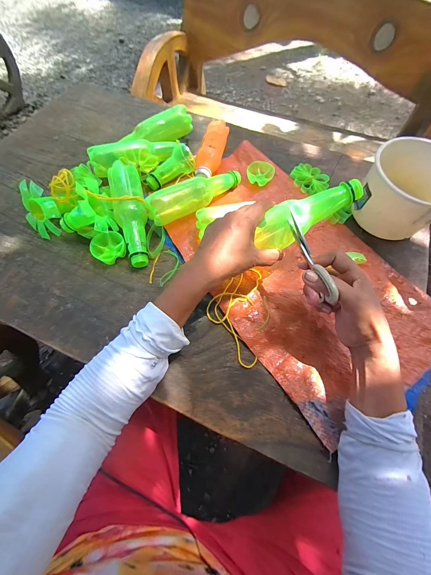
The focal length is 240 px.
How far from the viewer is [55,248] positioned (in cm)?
42.3

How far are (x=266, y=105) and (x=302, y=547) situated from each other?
2381 millimetres

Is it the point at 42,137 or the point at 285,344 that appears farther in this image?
the point at 42,137

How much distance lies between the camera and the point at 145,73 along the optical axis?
36.78 inches

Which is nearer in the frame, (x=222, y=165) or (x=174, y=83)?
(x=222, y=165)

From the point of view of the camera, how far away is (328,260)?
30.4 centimetres

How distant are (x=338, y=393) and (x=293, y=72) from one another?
8.924 feet

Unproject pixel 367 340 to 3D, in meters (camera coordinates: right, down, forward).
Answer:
(0.171, 0.059, 0.271)

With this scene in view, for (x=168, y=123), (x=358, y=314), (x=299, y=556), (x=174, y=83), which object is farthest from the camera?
(x=174, y=83)

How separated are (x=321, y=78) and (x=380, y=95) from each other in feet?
1.666

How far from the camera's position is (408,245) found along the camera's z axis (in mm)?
442

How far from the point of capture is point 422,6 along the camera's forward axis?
76.4cm

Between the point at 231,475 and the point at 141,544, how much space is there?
0.612 m

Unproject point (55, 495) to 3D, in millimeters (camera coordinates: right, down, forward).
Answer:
(-136, 177, 205)

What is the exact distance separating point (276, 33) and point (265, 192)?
98.2 cm

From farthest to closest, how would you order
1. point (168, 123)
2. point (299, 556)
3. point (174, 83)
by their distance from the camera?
point (174, 83) → point (168, 123) → point (299, 556)

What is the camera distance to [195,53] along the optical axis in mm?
1099

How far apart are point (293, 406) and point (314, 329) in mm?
115

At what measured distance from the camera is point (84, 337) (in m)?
0.360

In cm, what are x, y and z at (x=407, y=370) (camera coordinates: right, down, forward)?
(26.6, 11.5, 33.3)

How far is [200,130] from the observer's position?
579 millimetres

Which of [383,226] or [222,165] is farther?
[222,165]

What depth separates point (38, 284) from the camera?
0.391 metres
